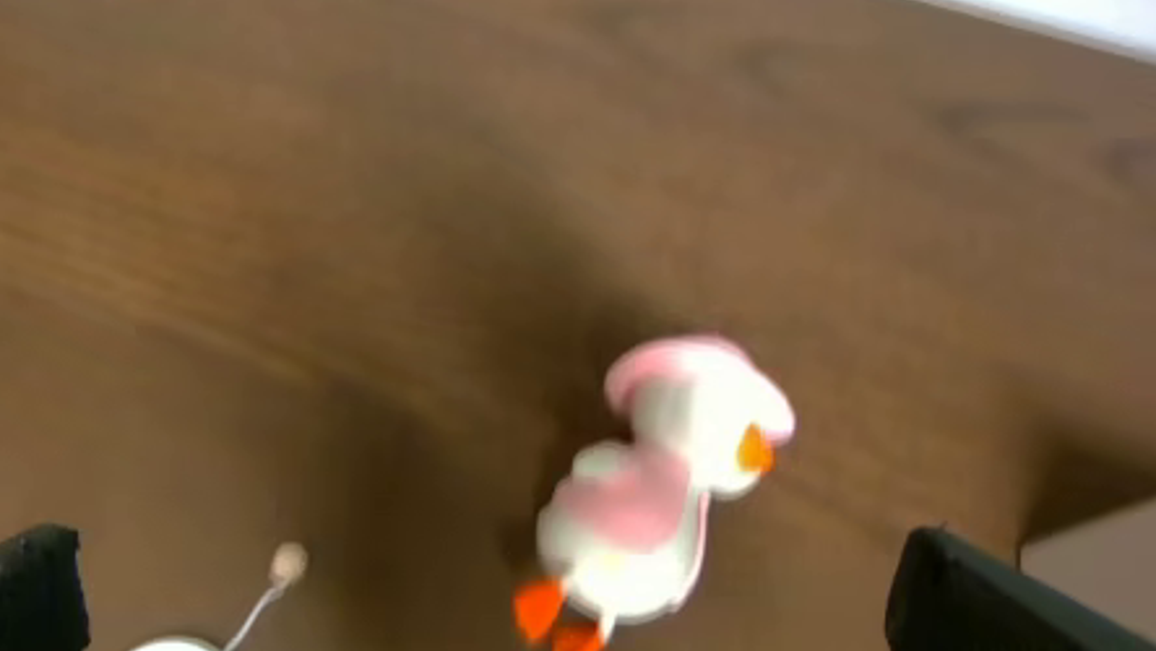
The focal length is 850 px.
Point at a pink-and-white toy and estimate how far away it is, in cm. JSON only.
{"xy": [709, 412], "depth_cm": 29.0}
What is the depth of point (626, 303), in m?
0.37
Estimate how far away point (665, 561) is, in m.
0.27
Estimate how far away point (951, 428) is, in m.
0.36
